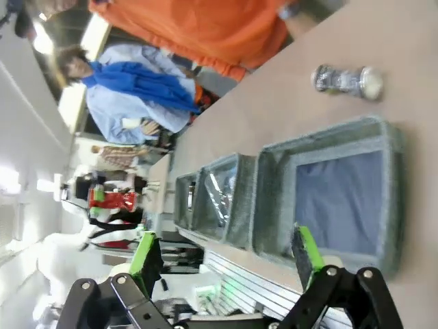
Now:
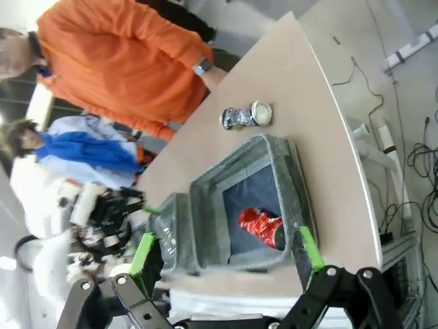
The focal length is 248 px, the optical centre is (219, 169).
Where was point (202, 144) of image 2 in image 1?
[278, 99]
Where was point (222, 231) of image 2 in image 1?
[288, 212]
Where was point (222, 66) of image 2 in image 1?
[310, 12]
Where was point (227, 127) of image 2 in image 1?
[320, 89]
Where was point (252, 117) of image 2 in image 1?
[360, 87]
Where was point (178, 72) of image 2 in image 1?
[259, 9]
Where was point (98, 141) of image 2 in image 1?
[154, 74]
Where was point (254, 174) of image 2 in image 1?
[346, 157]
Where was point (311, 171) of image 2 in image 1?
[420, 178]
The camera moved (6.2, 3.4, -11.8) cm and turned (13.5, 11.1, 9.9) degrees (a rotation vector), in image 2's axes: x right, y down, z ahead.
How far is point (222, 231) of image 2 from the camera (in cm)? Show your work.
Same point in image 1: (288, 212)
Lens distortion: small
With the camera's turn undone = (288, 212) rotated by (-13.5, -11.1, -9.9) degrees = (253, 264)
Disparity in y = 264 - 231 = 33 px
Pixels from centre = 264 - 169 = 95 px
Depth = (focal length · move down - pixels from centre · move ahead) / disparity = (248 · 3.4 - 95 · (-11.8)) / 33 = (843.2 - (-1121)) / 33 = 1964.2 / 33 = 59.5 cm
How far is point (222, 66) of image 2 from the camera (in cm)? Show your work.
Same point in image 1: (310, 12)
Lens distortion: too large to triangulate
Depth by eye ≈ 89.0 cm
